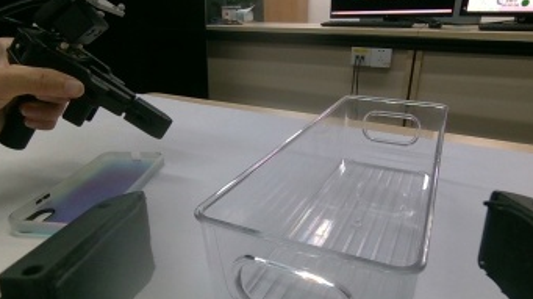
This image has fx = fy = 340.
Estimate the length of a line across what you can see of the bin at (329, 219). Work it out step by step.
Physical size ≈ 9.8 cm
Opposite edges: (194, 211), (428, 242)
Size in the image = √((428 − 194)² + (242 − 211)²) = 236 px
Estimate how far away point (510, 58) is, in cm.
126.7
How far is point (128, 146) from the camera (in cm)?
43.0
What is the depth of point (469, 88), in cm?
136.3
